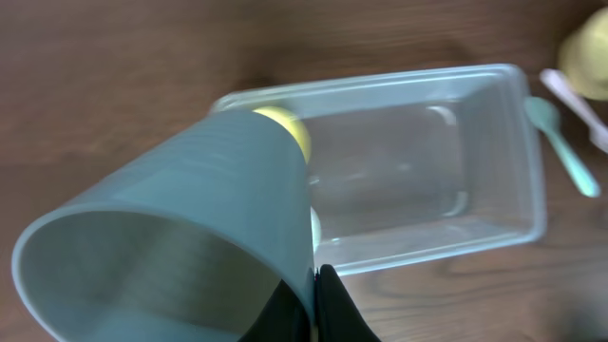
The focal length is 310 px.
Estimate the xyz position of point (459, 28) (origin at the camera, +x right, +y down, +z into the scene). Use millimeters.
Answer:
(207, -193, 413)

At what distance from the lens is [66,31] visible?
1.205 ft

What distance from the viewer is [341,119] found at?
1.296 feet

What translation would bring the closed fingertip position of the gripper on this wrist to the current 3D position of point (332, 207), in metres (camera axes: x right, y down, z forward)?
(0.034, 0.012, 0.296)

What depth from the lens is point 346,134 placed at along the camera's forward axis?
0.40 meters

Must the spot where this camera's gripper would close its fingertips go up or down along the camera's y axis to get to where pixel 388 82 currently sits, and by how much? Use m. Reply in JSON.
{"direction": "up", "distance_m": 0.125}

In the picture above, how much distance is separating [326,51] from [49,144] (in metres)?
0.35

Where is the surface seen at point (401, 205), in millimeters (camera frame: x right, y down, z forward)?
(123, 44, 400)

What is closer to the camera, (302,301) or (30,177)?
(302,301)

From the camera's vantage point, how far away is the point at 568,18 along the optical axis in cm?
42.8

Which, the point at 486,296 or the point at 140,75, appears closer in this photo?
the point at 140,75

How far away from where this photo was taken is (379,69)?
402 mm

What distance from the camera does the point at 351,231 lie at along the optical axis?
0.39 m

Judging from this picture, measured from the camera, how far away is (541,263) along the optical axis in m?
0.42

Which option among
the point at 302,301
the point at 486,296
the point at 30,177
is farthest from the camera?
the point at 486,296

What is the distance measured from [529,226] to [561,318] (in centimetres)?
20.6

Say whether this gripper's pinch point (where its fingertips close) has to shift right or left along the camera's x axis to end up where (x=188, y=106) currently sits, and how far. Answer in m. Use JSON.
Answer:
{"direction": "left", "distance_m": 0.143}

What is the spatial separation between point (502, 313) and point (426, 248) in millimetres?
139

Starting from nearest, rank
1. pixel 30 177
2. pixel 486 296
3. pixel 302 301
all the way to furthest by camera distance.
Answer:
pixel 302 301 → pixel 30 177 → pixel 486 296

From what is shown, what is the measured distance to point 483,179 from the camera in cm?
41.1

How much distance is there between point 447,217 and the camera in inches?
15.95

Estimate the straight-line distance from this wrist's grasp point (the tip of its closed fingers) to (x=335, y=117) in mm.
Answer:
319

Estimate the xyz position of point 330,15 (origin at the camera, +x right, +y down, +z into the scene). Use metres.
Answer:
(0.031, -0.201, 0.397)

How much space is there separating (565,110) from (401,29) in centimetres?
25.7

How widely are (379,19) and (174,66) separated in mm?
269

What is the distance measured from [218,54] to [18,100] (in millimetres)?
239

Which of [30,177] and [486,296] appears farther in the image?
[486,296]
